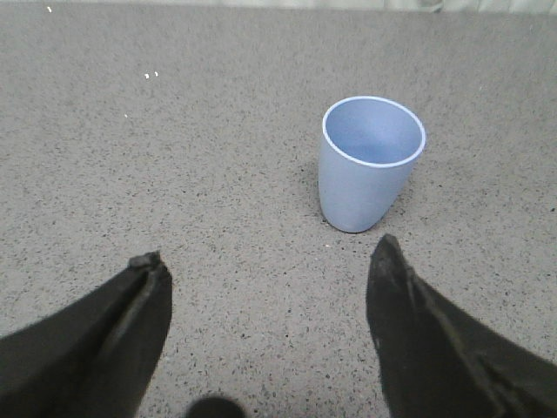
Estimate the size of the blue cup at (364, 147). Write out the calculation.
True size ≈ 11.5 cm
Edge pixels: (327, 218), (390, 100)
Size in the image = sqrt((390 - 327)^2 + (218 - 100)^2) = 134 px
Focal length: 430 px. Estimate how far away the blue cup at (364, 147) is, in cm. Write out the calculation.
Depth = focal length * true size / size in the image = 430 * 11.5 / 134 = 36.9 cm
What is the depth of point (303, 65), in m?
0.559
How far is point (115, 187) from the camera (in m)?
0.415
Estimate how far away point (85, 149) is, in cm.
44.6
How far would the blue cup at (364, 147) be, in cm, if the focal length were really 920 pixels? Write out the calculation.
Depth = focal length * true size / size in the image = 920 * 11.5 / 134 = 79.0 cm
